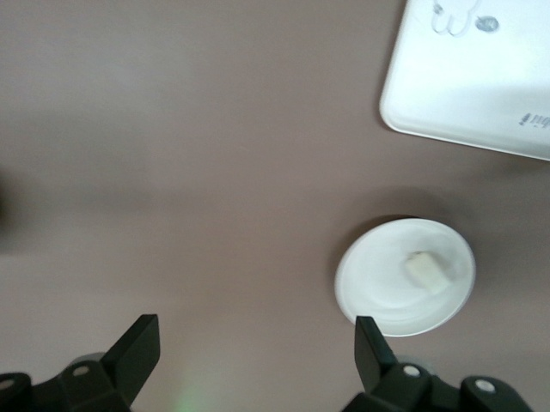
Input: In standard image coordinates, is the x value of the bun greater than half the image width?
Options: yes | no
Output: yes
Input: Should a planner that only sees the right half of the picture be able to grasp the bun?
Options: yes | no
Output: yes
